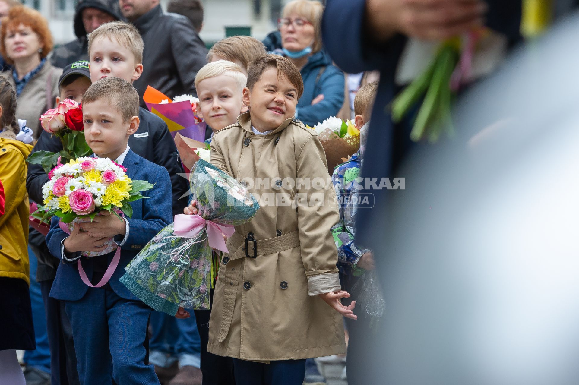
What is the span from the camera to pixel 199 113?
7930 mm

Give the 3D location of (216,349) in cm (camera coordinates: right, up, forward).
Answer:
(-35, -77, 609)

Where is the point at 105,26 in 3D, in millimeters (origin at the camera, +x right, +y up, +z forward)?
(-1211, 1091, 8203)

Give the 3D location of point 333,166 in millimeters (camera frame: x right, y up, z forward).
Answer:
(279, 164, 7883)

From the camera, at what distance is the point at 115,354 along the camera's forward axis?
6.03 m

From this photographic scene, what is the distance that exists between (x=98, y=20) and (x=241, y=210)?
5251 millimetres

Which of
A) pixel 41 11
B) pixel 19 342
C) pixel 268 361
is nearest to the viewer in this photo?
pixel 268 361

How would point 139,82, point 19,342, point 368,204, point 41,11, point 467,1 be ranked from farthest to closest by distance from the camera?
point 41,11, point 139,82, point 19,342, point 368,204, point 467,1

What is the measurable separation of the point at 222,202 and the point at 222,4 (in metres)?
30.1

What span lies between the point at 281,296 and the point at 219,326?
0.39 meters

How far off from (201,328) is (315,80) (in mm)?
3455

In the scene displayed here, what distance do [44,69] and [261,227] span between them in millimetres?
4690

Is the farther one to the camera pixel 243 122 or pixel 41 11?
pixel 41 11

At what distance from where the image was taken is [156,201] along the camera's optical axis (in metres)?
6.65

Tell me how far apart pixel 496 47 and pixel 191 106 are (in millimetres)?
5805

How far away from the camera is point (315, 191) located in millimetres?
6121

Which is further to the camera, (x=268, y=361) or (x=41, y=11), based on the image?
(x=41, y=11)

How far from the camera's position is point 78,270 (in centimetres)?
641

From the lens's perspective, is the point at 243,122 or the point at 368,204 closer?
the point at 368,204

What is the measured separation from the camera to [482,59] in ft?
7.30

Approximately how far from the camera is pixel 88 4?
10250mm

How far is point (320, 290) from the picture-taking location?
5.75 m

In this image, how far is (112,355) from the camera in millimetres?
6070
